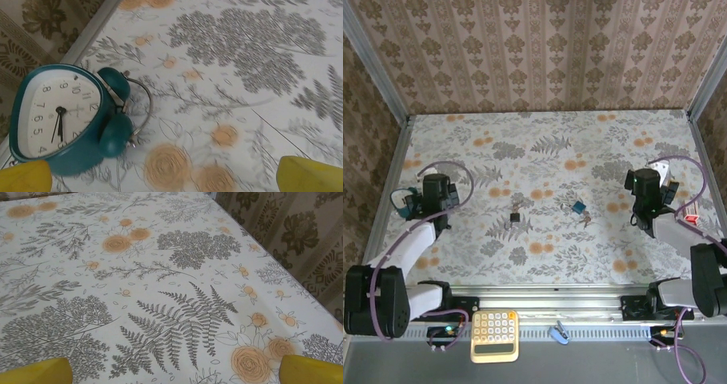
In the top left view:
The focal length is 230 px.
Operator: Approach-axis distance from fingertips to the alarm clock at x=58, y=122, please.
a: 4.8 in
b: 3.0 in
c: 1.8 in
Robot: b
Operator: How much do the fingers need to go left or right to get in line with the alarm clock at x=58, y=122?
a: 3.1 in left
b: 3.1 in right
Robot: a
